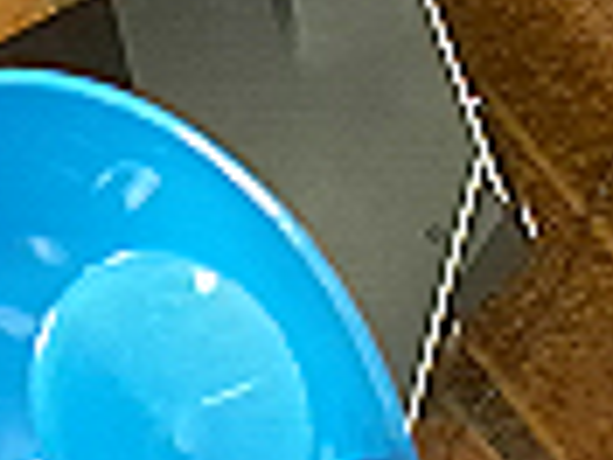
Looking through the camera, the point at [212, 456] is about 0.167m away.
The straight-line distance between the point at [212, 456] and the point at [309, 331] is 0.051m.
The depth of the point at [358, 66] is 0.426m.
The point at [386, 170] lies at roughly 0.427m from the camera.
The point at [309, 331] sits 0.143m from the camera.
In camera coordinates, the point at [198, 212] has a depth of 0.156m.
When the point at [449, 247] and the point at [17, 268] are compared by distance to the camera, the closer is the point at [17, 268].
